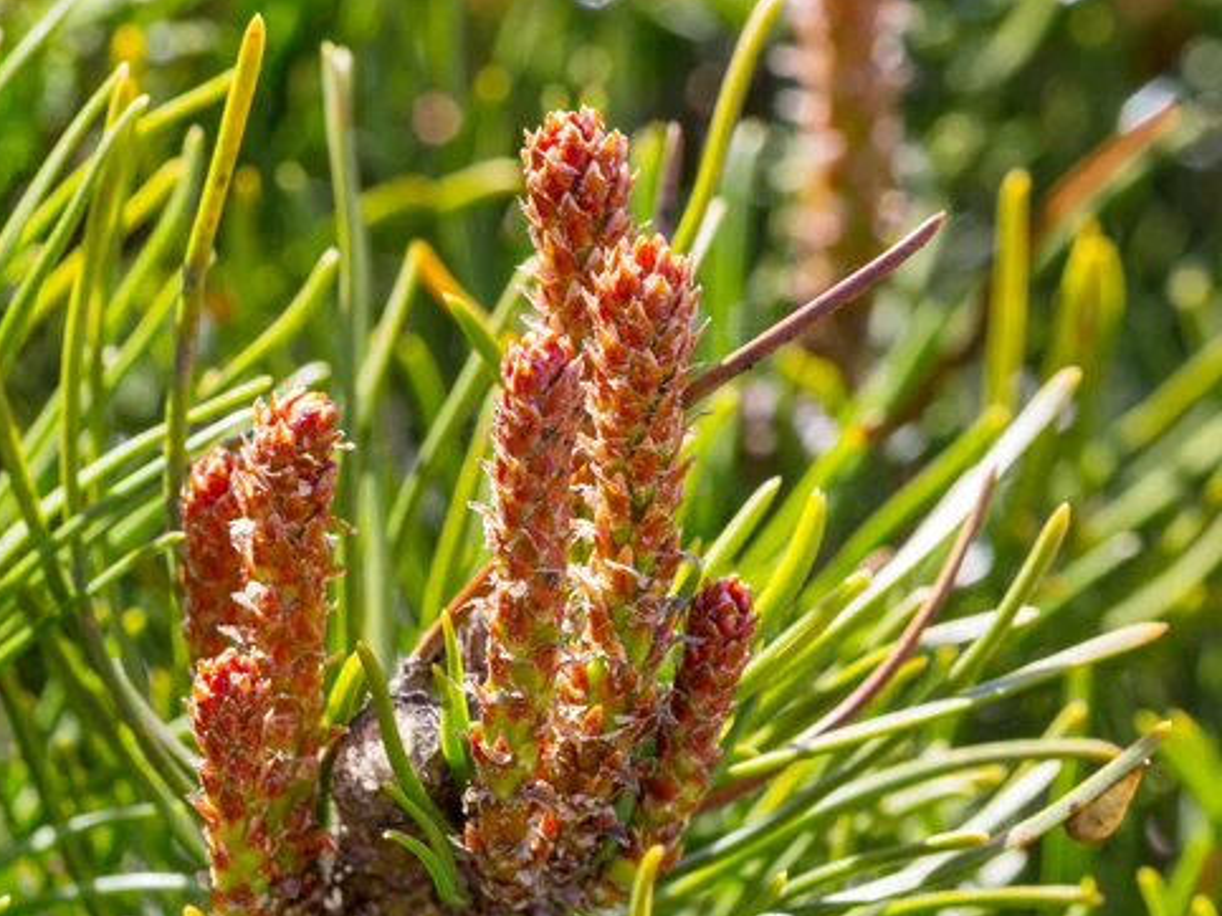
Along the viewing direction, how far away is the reddish pine cone at (623, 530)?
Options: 44.6 centimeters | 21.8 centimeters | 5.2 centimeters | 10.7 centimeters
Answer:
21.8 centimeters
The pollen cone cluster at (595, 550) — how wide is it in reality?
Options: 3.7 centimeters | 1.9 centimeters
Answer:
1.9 centimeters
What's the reddish pine cone at (623, 530)'s width?
Answer:
0.7 centimeters
Any idea how far the reddish pine cone at (623, 530) is from the red-brown male cone at (522, 606)?
Answer:
0.9 centimeters
